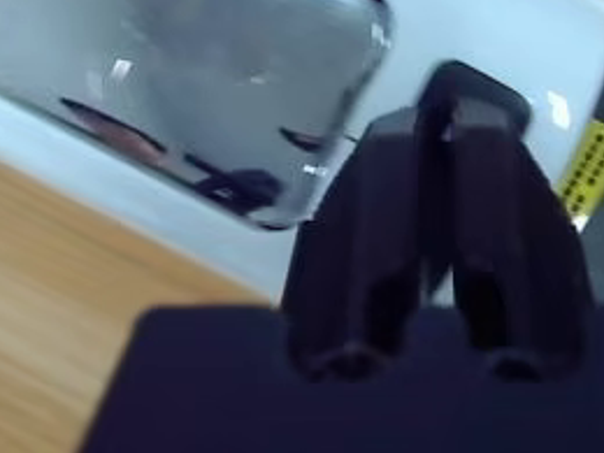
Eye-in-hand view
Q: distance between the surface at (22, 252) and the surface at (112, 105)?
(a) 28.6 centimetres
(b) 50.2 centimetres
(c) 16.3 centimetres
a
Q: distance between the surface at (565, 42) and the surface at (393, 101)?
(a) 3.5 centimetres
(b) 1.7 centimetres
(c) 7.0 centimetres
a
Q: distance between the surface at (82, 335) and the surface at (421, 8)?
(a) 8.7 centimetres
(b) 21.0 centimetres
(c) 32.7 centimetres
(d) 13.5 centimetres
c
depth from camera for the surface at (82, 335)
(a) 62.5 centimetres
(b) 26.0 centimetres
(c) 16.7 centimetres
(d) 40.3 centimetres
d
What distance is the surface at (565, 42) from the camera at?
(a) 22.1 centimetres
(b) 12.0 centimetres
b
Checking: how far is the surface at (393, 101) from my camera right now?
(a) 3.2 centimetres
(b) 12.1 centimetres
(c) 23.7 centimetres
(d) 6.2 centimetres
b
